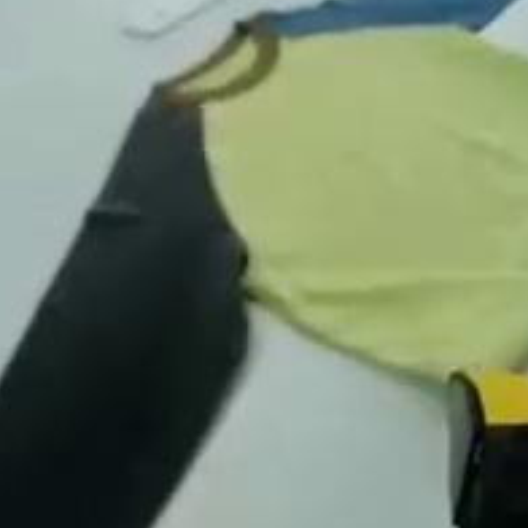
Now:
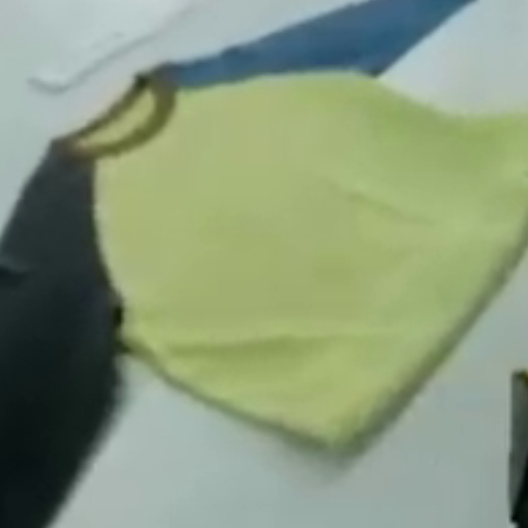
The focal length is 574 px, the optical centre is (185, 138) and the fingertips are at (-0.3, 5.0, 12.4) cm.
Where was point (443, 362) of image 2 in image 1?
out of view
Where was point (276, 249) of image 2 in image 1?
[401, 195]
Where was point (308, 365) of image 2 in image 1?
[446, 311]
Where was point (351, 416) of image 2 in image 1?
[493, 362]
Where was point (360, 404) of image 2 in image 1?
[502, 350]
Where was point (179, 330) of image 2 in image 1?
[310, 276]
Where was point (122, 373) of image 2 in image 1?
[250, 321]
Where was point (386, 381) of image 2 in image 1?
[526, 326]
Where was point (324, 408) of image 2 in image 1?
[465, 354]
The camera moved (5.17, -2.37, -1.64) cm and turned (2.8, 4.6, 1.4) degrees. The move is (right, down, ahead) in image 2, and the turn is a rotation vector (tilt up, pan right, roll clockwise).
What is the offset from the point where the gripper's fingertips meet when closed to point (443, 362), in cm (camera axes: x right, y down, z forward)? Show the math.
In image 1: out of view, so can't triangulate
Depth by eye: about 29.6 cm
Right of the camera: about 15.2 cm
Down from the camera: about 13.2 cm
From the fingertips = (right, down, depth) - fingertips = (15.2, 13.2, 29.6) - (-0.3, 5.0, 12.4) = (15.5, 8.2, 17.2) cm
Would closing now pinch that exact spot? no
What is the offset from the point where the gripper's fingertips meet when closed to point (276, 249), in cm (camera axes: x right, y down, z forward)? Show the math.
In image 1: (401, 195)
Lens distortion: too large to triangulate
Depth by eye: about 38.2 cm
Right of the camera: about 6.2 cm
Down from the camera: about 7.5 cm
From the fingertips = (right, down, depth) - fingertips = (6.2, 7.5, 38.2) - (-0.3, 5.0, 12.4) = (6.5, 2.5, 25.8) cm
Would closing now pinch that exact spot? no
